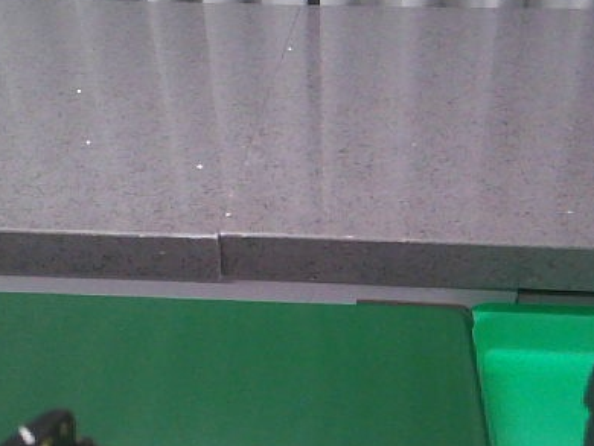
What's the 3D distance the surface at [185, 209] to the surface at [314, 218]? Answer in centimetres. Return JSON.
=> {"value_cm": 10}
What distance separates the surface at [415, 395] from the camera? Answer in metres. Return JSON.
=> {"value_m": 0.44}
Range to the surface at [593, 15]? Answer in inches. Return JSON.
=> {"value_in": 41}
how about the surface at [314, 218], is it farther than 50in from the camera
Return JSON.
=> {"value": false}
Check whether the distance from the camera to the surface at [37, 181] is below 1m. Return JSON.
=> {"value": true}
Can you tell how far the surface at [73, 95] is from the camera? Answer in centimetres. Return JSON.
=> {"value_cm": 80}
